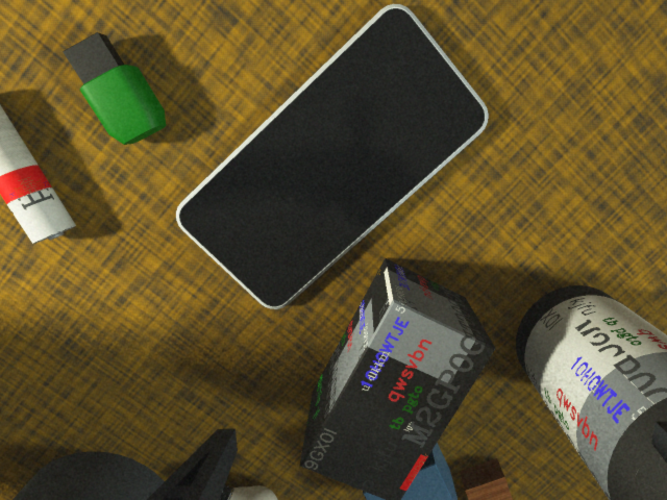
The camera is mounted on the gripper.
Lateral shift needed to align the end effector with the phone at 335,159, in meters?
0.034 m to the left
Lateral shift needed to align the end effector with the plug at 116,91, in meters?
0.122 m to the left
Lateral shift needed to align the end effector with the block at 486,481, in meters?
0.044 m to the right
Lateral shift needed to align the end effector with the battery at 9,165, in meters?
0.170 m to the left
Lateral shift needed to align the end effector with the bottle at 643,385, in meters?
0.077 m to the right
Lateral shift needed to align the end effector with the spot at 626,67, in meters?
0.103 m to the right
